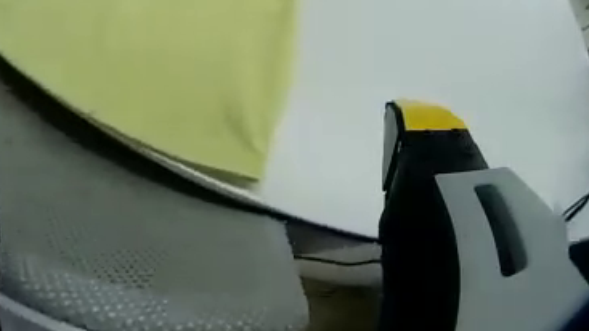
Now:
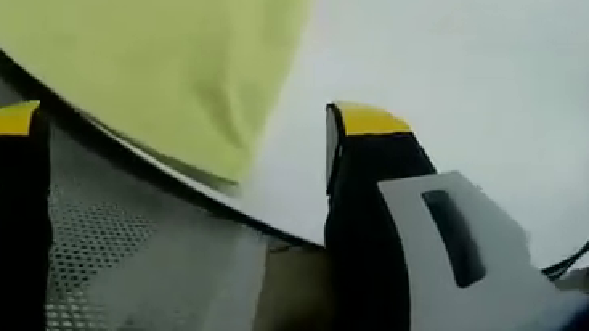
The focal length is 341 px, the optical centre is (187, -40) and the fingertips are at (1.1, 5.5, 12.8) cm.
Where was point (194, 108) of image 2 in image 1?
[221, 130]
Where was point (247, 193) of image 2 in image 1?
[264, 187]
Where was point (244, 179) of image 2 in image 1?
[262, 176]
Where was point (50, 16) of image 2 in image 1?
[95, 71]
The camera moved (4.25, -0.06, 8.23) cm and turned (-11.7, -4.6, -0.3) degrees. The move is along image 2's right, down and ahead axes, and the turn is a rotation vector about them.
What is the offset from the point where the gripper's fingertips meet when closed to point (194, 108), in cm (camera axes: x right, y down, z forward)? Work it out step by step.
Match in image 1: (221, 130)
Lens distortion: too large to triangulate
Depth ≈ 18.2 cm
Right of the camera ≈ 0.4 cm
Down from the camera ≈ 8.5 cm
From the fingertips = (right, down, depth) - fingertips = (0.4, 8.5, 18.2) - (1.1, 5.5, 12.8) = (-0.7, 3.0, 5.4) cm
If I closed now, would that point be between the fingertips? no
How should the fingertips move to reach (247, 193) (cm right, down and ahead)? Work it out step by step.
Match in image 1: (264, 187)
Lens distortion: too large to triangulate
Depth ≈ 15.0 cm
Right of the camera ≈ 3.2 cm
Down from the camera ≈ 12.5 cm
From the fingertips = (right, down, depth) - fingertips = (3.2, 12.5, 15.0) - (1.1, 5.5, 12.8) = (2.1, 7.0, 2.2) cm
If I closed now, would that point be between the fingertips? no
